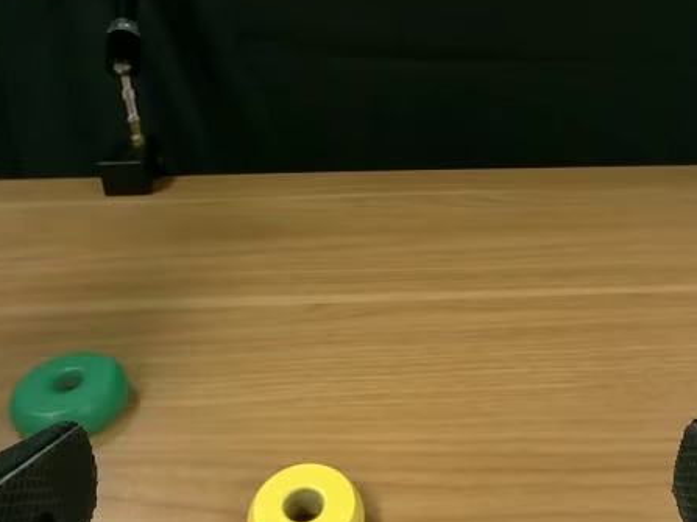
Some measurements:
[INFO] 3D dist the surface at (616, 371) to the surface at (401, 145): 44.3 cm
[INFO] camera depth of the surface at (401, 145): 73.2 cm
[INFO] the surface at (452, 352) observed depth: 37.2 cm
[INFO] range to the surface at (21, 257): 49.6 cm
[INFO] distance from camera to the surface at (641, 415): 32.1 cm
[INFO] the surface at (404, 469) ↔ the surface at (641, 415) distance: 13.4 cm
